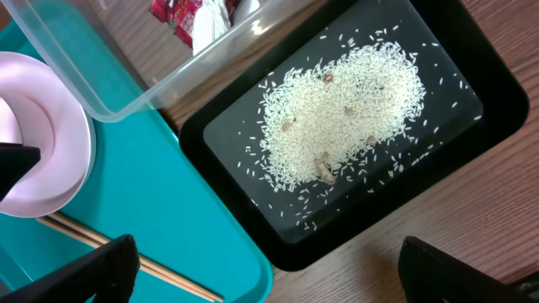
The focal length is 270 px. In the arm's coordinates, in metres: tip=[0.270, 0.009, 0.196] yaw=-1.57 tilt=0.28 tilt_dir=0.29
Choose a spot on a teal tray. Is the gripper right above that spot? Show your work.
Teal tray: pixel (146, 198)
Where the gripper would land: (283, 153)
Gap right in the image ≈ -0.160 m
Gap up in the image ≈ -0.059 m
Image right, in the arm's axes = (cos(yaw), sin(yaw)) = (cos(-1.57), sin(-1.57)) = (0.001, -1.000)
Image up, in the arm's axes = (-sin(yaw), cos(yaw)) = (1.000, 0.001)
Move = gap right × image right + gap up × image up = -0.160 × (0.001, -1.000) + (-0.059) × (1.000, 0.001) = (-0.059, 0.160) m
Target = tip + move = (0.270, 0.009) + (-0.059, 0.160) = (0.211, 0.169) m
Length of the move = √((-0.059)² + 0.160²) = 0.171 m
Lined up (within 0.02 m)? 0.171 ≥ 0.02, so no
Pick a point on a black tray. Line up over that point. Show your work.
Black tray: pixel (434, 22)
Where the gripper would land: (283, 153)
Gap right in the image ≈ 0.142 m
Gap up in the image ≈ 0.130 m
Image right, in the arm's axes = (cos(yaw), sin(yaw)) = (cos(-1.57), sin(-1.57)) = (0.001, -1.000)
Image up, in the arm's axes = (-sin(yaw), cos(yaw)) = (1.000, 0.001)
Move = gap right × image right + gap up × image up = 0.142 × (0.001, -1.000) + 0.130 × (1.000, 0.001) = (0.130, -0.142) m
Target = tip + move = (0.270, 0.009) + (0.130, -0.142) = (0.400, -0.133) m
Length of the move = √(0.130² + (-0.142)²) = 0.193 m
Lined up before moving (within 0.02 m)? 0.193 ≥ 0.02, so no
